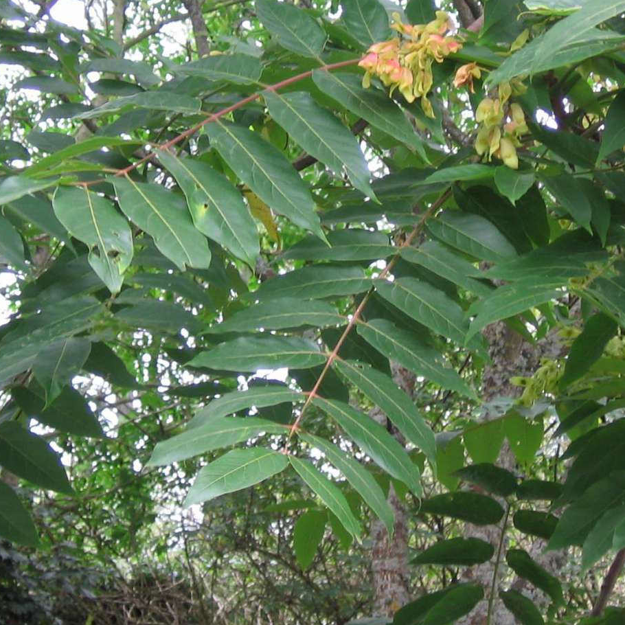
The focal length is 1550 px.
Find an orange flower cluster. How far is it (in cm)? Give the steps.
Position in the image: (411, 58)
Opposite edges: (365, 86), (451, 23)
Apparent size = √((451 − 365)² + (86 − 23)²) = 107 px
Actual size ≈ 8.3 cm
Depth = focal length × actual size ÷ apparent size = 1550 × 8.3 ÷ 107 = 120.2 cm
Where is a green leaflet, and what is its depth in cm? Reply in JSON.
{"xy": [577, 27], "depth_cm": 97.1}
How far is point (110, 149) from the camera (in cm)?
121.7
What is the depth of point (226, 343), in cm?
108.1
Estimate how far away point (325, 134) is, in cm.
117.2
